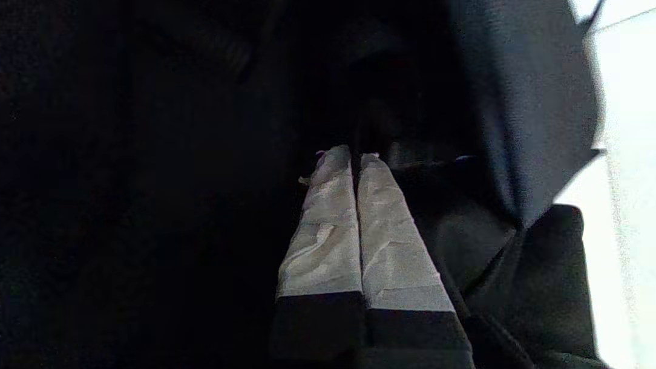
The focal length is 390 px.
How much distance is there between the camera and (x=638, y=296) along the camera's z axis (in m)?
0.492

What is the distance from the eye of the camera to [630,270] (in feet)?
1.664

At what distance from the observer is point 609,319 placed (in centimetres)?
40.9

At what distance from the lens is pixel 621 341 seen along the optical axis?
411 mm

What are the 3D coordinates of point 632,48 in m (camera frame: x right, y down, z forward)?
(0.432, -0.195, 0.568)

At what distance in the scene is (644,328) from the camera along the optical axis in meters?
0.479

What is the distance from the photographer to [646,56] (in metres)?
0.554

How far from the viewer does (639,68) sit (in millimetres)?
555

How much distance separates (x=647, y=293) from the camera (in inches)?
19.21

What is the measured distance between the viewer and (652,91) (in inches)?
21.23
